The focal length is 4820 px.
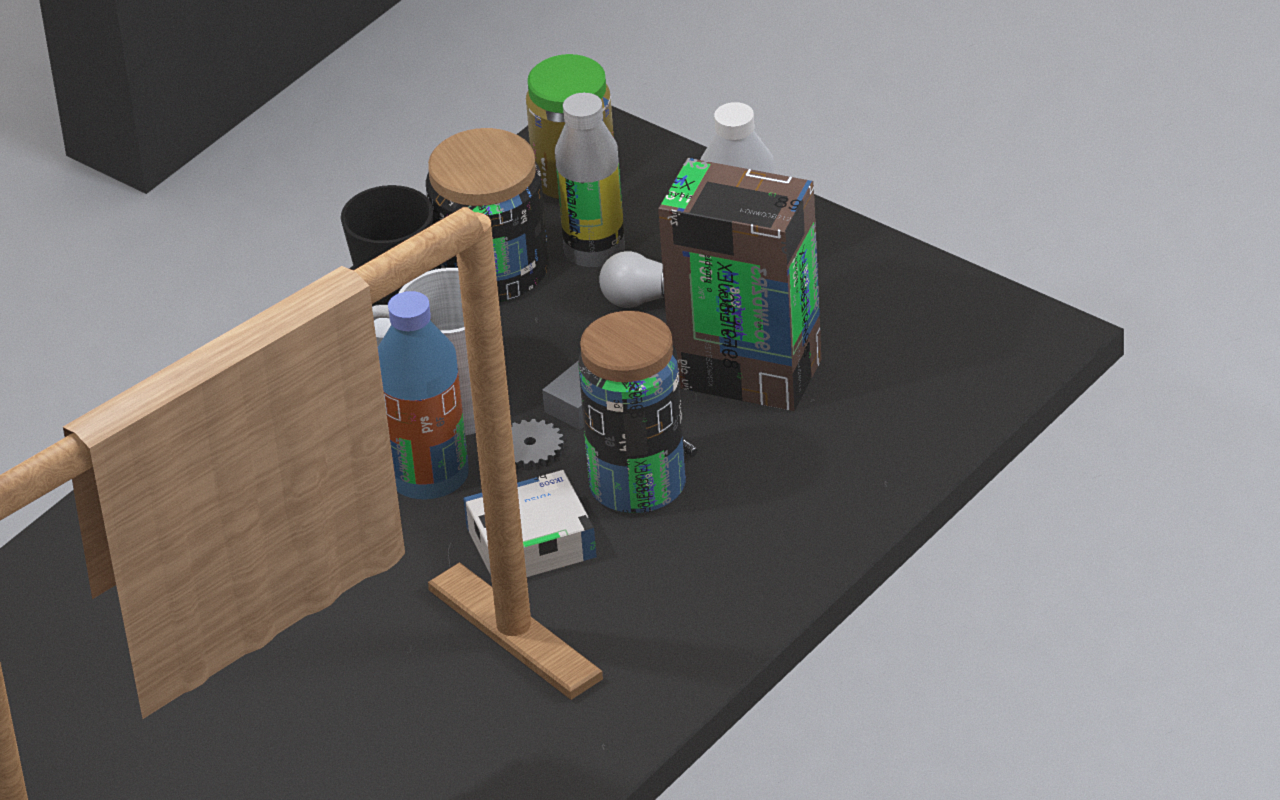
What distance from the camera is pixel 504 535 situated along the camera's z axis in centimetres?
339.1

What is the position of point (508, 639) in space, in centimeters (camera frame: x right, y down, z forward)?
(-9.4, 17.2, 345.3)

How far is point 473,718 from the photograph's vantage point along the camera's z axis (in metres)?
3.411

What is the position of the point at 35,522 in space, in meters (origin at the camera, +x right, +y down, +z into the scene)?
(-0.451, 0.091, 3.596)

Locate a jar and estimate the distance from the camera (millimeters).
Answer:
[631, 412], 3492 millimeters

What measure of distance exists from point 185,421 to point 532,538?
18.27 inches

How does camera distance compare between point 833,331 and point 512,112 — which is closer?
point 833,331

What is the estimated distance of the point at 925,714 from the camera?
440.6 centimetres

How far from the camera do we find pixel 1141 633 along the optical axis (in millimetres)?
4470

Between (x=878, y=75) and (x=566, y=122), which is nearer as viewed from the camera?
(x=566, y=122)

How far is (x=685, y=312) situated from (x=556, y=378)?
4.55 inches

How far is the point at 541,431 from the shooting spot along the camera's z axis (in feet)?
11.909

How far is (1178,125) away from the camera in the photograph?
5.046 meters

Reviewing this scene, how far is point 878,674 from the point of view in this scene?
4.450 metres

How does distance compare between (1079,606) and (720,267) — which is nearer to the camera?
(720,267)

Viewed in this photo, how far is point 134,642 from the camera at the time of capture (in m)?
3.165

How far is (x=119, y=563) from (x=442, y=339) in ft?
1.555

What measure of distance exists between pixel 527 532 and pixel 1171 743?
104.2cm

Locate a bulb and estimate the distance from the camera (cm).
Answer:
(631, 279), 371.5 cm
